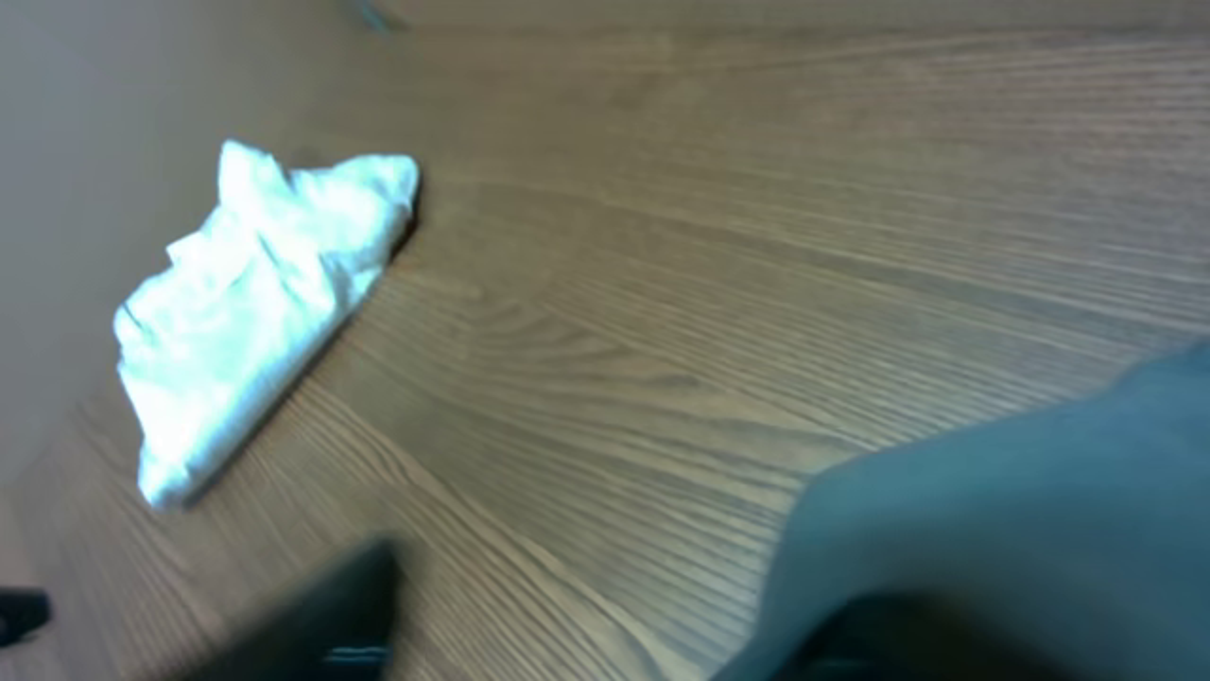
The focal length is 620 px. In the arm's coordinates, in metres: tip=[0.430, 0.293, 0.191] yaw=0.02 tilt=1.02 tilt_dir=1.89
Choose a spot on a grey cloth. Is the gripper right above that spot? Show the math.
Grey cloth: at (1031, 517)
Spot straight below the gripper: (809, 643)
Offset right in the picture: about 0.091 m
Offset up in the picture: about 0.042 m
Picture right, in the arm's axes = (cos(yaw), sin(yaw)) = (cos(0.02), sin(0.02)) = (1.000, 0.020)
Picture up, in the arm's axes = (-sin(yaw), cos(yaw)) = (-0.020, 1.000)
Move = offset right * picture right + offset up * picture up = 0.091 * (1.000, 0.020) + 0.042 * (-0.020, 1.000) = (0.090, 0.044) m
Target = tip + move = (0.430, 0.293) + (0.090, 0.044) = (0.520, 0.337) m
Length of the move = sqrt(0.090^2 + 0.044^2) = 0.100 m
Lined up (within 0.02 m)? 0.100 >= 0.02, so no
